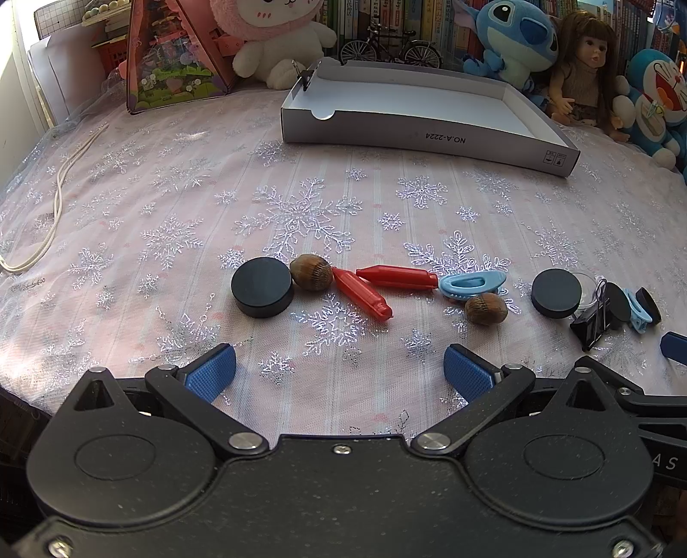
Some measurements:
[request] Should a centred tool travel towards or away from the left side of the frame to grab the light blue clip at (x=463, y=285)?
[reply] away from
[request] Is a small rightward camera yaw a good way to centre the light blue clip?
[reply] yes
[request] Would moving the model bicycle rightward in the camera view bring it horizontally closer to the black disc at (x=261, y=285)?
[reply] no
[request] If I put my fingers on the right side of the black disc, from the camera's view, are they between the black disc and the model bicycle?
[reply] yes
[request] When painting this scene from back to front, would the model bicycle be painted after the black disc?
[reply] no
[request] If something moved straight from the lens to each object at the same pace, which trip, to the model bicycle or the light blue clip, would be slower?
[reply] the model bicycle
